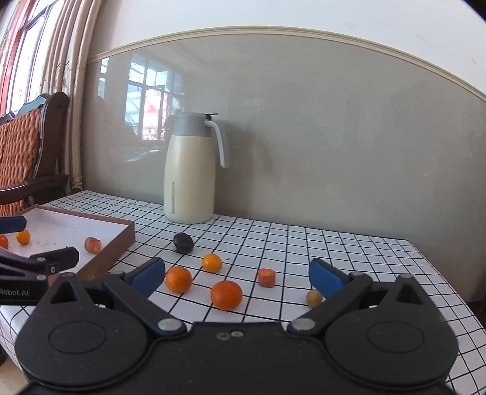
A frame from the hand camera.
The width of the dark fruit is 3.5 centimetres.
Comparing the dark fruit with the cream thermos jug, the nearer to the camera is the dark fruit.
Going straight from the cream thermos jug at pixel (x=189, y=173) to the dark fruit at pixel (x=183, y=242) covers 18.2 centimetres.
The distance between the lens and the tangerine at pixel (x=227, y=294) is 27.7 centimetres.
